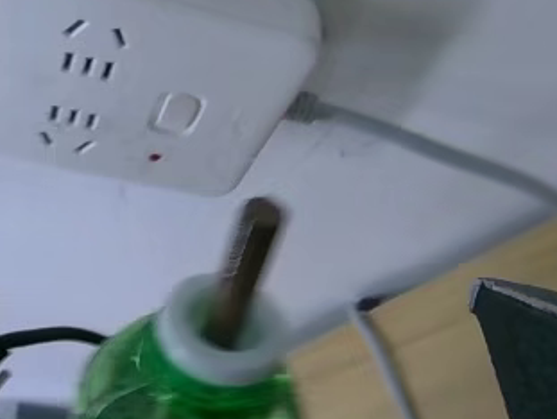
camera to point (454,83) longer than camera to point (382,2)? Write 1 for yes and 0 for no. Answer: 1
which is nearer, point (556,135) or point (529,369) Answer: point (529,369)
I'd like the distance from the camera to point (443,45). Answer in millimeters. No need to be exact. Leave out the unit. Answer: 278
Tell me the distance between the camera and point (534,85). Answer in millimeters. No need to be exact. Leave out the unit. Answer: 303
